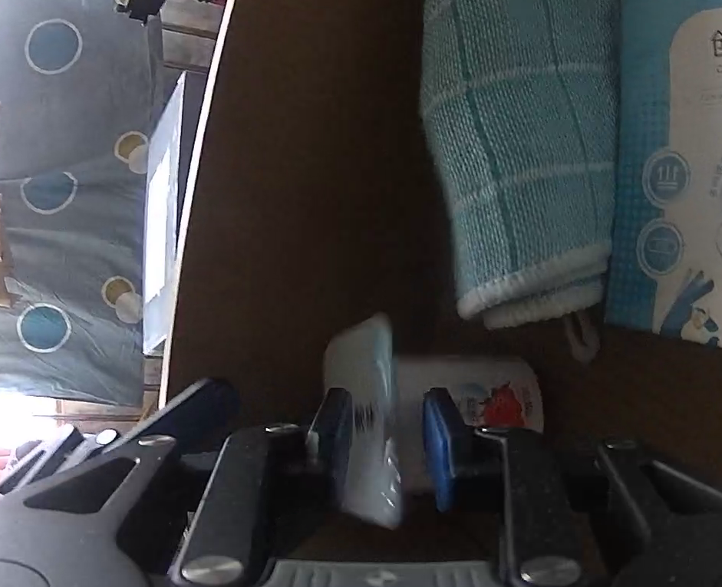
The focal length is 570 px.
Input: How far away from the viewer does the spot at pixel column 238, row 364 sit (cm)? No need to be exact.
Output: 21cm
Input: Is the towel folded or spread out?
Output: It is folded.
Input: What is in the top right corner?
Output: It is a blue and white package with printed symbols.
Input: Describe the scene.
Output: A dark gripper reaches over a dark brown tabletop, with a blurry whitish item between its fingers and a pale item with a red picture nearby. Further up are a checked cloth and a printed blue and white package. Past the table's edge on the left, there is grey fabric with a circle pattern.
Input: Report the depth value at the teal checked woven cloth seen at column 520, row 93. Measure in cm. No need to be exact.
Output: 16cm
